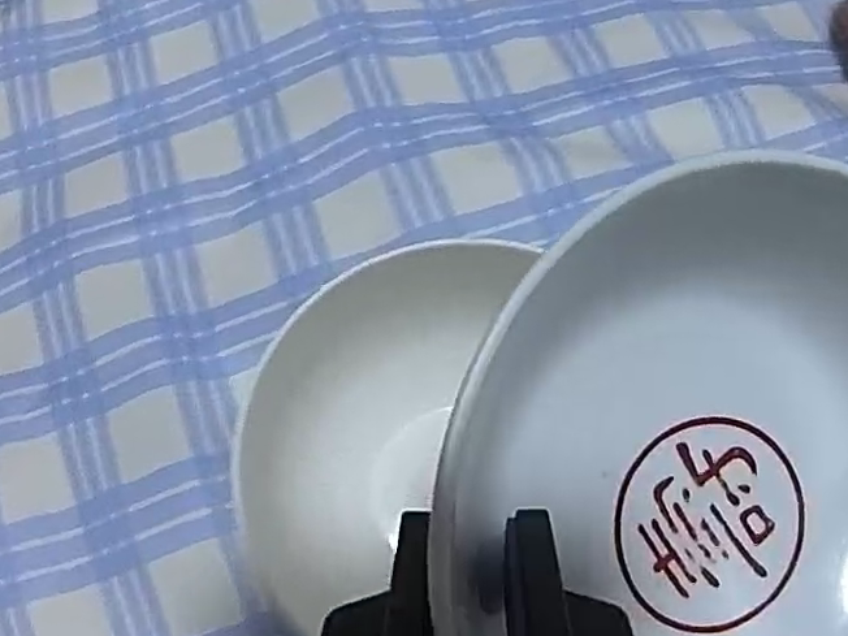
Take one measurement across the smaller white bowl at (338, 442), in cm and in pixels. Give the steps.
Real size ≈ 11.4 cm
Edge pixels: (271, 601), (427, 244)
Size in pixels = √((427 − 271)² + (601 − 244)²) = 390 px
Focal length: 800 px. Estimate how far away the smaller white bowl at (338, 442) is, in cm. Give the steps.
Distance = focal length × real size / size in pixels = 800 × 11.4 / 390 = 23.4 cm
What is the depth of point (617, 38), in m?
0.357
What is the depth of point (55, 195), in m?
0.302
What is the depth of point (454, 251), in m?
0.242
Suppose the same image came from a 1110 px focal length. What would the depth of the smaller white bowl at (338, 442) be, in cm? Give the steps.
Distance = focal length × real size / size in pixels = 1110 × 11.4 / 390 = 32.4 cm
